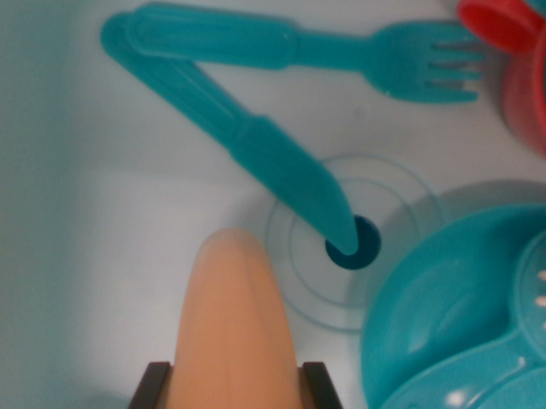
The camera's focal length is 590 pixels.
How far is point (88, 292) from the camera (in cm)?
19.7
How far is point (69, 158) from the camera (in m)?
0.19
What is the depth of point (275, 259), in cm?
19.6
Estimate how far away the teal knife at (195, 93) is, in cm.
18.9
